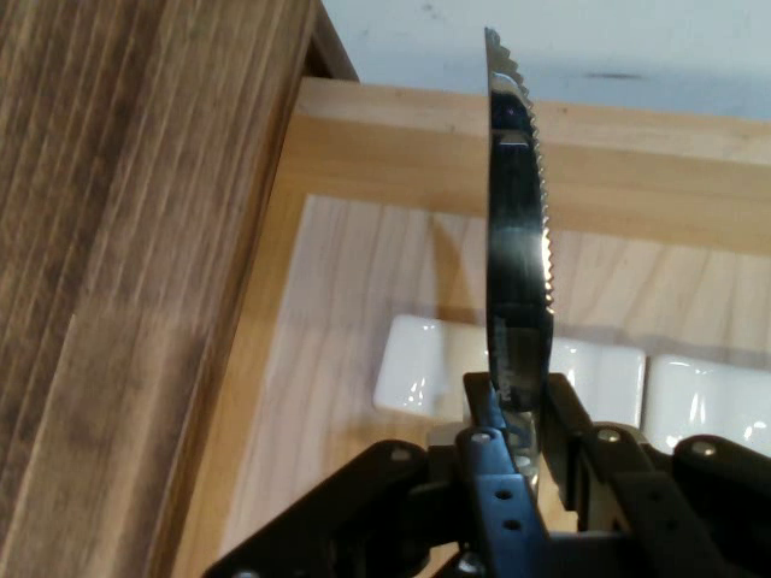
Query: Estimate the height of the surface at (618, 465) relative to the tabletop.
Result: 2.7 in
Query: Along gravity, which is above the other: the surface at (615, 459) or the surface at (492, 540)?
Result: the surface at (492, 540)
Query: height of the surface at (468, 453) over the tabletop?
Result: 2.8 in
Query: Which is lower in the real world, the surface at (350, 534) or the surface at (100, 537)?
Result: the surface at (100, 537)
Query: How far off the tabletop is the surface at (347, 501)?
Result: 3.4 in
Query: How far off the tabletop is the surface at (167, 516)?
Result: 0.0 in
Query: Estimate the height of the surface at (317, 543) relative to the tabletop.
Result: 3.8 in
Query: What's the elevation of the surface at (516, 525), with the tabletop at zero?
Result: 3.6 in
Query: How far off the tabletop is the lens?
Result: 8.1 in
